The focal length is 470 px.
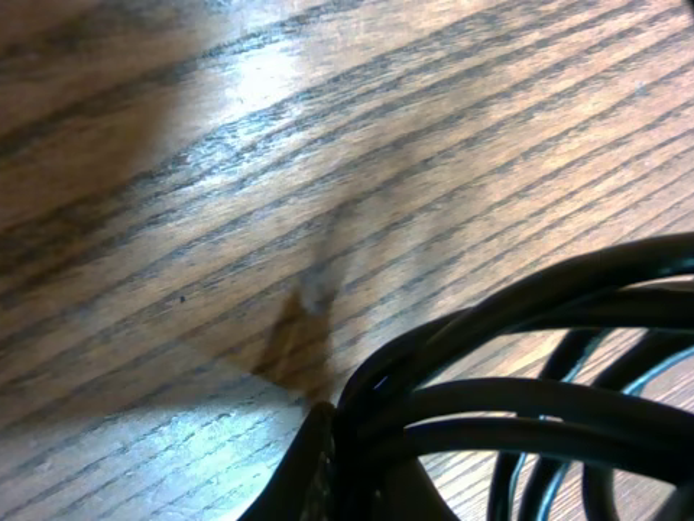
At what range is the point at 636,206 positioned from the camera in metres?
0.129

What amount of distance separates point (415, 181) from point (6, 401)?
78 millimetres

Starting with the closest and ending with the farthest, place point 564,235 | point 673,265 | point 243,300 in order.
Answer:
1. point 673,265
2. point 243,300
3. point 564,235

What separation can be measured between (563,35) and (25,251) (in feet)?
0.339

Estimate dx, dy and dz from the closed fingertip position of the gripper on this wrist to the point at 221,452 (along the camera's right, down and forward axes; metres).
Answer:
(-0.027, 0.005, 0.002)

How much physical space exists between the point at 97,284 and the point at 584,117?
105mm

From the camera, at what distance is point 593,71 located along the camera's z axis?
0.333 feet

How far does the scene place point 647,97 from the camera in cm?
11.3

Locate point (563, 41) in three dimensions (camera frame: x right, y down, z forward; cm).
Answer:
(4.4, -4.5, 9.4)

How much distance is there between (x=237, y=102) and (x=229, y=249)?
0.94 inches

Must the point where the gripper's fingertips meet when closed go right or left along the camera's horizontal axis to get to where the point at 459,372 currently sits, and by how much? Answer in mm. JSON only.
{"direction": "right", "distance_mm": 27}

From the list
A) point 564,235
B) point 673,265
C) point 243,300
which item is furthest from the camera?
point 564,235

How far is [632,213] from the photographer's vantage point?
0.425 feet

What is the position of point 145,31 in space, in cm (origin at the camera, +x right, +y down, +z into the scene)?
(-2.7, -3.0, 6.2)

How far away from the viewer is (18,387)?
73 mm

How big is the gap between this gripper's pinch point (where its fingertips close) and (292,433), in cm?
1.6

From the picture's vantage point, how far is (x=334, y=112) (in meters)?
0.079

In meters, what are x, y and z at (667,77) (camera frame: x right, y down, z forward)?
(0.080, -0.045, 0.114)

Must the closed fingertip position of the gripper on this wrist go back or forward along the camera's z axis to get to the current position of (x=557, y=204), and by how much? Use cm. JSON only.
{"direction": "forward", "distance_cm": 1.8}

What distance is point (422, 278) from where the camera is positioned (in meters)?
0.103

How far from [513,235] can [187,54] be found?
0.262 feet

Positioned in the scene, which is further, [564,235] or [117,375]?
[564,235]

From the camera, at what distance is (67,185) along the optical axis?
65mm

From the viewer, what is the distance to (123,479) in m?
0.088

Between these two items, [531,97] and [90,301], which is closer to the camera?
[90,301]

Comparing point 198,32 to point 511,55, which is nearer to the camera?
point 198,32
